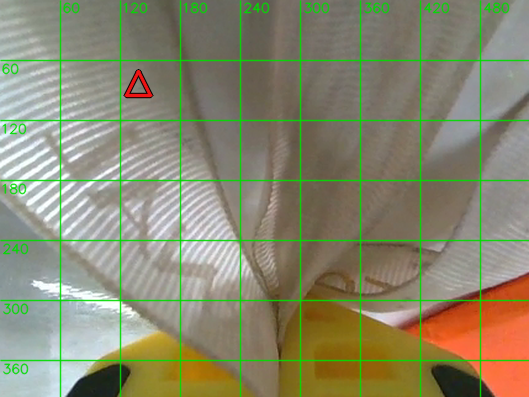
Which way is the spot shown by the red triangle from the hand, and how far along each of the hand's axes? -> It's 1.7 cm left, 5.2 cm up and 1.4 cm back.
